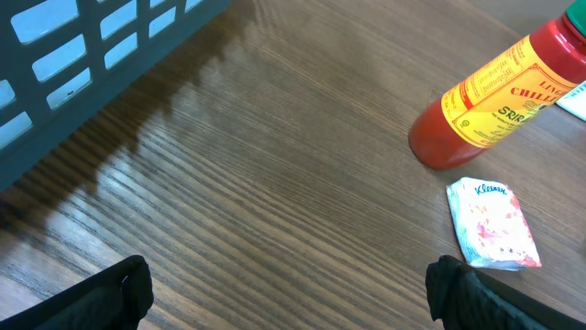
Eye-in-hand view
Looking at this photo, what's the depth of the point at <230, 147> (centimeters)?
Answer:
Somewhere near 22.4 cm.
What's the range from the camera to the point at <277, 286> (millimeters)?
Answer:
The depth is 189 mm.
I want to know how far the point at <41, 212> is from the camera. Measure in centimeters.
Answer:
Estimated at 16.5 cm.
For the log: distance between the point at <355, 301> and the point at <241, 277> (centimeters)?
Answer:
About 8.0 cm, straight-line.
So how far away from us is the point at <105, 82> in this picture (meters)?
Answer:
That's 0.182 m.
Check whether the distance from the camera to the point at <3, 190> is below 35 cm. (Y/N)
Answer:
Y
